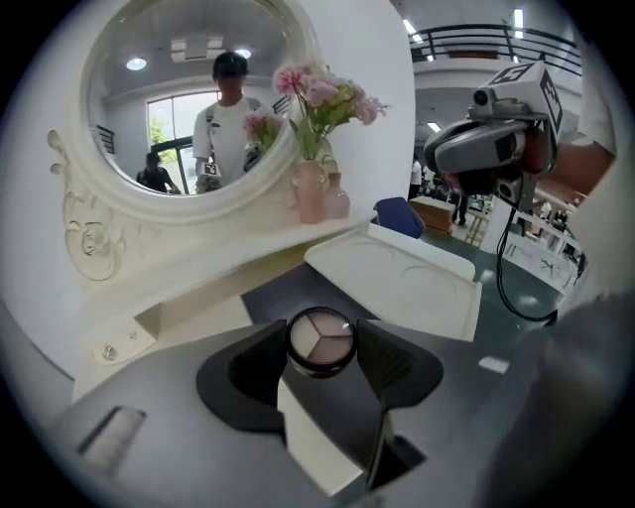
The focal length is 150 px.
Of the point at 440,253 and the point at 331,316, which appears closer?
the point at 331,316

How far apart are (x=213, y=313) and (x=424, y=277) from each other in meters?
0.354

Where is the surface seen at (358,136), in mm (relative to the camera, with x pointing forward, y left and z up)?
(430, -133, 395)

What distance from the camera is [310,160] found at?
10.23 inches

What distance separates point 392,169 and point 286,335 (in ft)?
2.694

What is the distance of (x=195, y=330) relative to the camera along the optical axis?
0.629ft

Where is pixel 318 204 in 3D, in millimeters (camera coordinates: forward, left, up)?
(316, 2, 102)

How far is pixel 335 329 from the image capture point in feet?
0.287

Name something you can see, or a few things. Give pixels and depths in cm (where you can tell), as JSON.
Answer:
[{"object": "small round eyeshadow compact", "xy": [321, 340], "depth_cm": 8.4}, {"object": "oval mirror", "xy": [188, 98]}]

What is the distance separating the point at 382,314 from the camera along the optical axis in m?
0.152

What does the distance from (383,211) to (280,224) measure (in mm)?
545

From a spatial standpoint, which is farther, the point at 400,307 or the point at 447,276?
the point at 447,276

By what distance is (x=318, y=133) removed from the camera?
217mm

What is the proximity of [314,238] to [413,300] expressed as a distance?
194mm

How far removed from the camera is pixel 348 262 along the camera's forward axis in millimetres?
231

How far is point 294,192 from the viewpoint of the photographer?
0.334 meters

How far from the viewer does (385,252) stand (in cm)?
24.9
